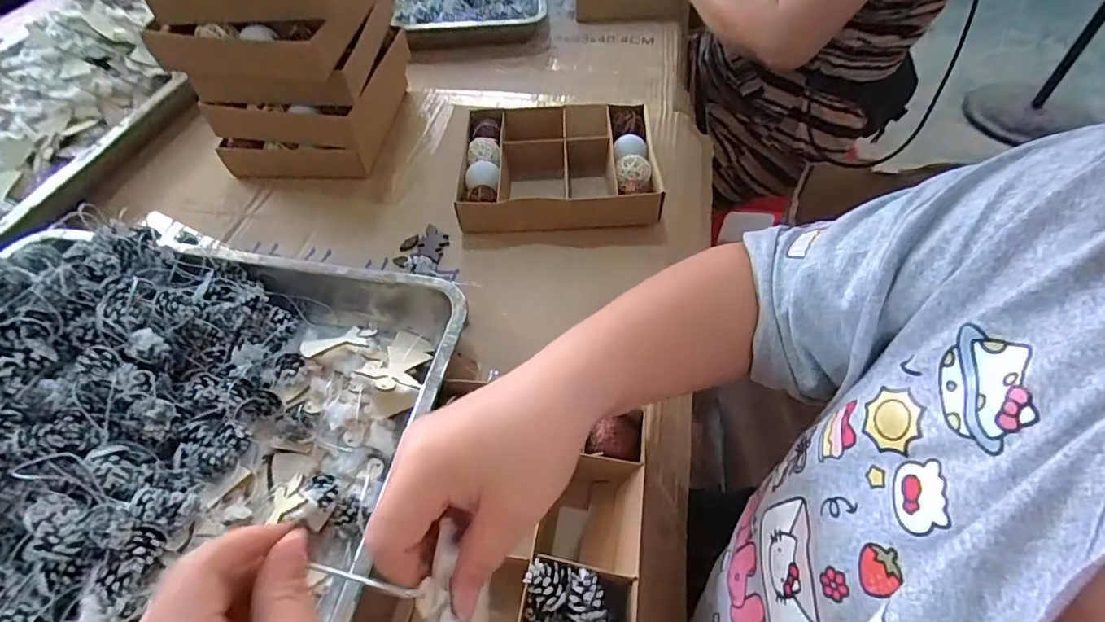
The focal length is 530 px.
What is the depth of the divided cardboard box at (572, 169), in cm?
59.1
